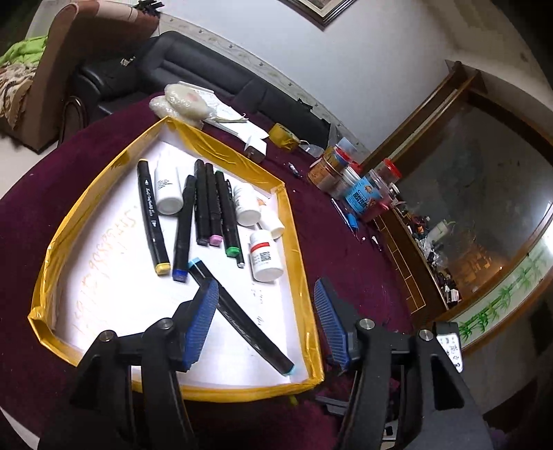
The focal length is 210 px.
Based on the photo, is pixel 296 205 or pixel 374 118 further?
pixel 374 118

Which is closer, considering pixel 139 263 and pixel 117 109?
pixel 139 263

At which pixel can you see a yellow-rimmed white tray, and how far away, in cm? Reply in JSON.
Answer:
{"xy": [294, 239], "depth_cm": 27.4}

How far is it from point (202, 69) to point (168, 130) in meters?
1.316

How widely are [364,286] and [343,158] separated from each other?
36.0 cm

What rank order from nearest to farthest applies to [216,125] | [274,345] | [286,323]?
[274,345]
[286,323]
[216,125]

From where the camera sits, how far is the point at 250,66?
4.442 ft

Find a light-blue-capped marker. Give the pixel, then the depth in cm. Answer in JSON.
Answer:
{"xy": [242, 318], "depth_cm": 17.9}

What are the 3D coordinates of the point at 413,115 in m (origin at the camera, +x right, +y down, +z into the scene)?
(1.329, -1.012, 1.387)

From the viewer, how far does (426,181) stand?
4.383 feet

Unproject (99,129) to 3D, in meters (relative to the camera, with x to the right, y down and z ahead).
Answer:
(-0.233, -0.137, 0.205)

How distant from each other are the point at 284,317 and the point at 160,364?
18.8cm

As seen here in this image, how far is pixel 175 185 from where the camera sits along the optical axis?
0.210 m

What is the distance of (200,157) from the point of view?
0.311 metres

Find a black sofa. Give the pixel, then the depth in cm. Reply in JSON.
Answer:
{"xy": [207, 73], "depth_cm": 116.2}

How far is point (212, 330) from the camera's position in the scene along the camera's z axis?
165mm

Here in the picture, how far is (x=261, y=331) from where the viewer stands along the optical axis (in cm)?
18.1

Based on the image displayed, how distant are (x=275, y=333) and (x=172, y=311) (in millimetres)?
109

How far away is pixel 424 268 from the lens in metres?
0.970

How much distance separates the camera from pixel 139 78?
3.182 ft

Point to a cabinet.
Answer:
(484, 208)

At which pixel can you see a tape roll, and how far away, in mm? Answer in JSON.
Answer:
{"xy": [282, 137], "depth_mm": 644}
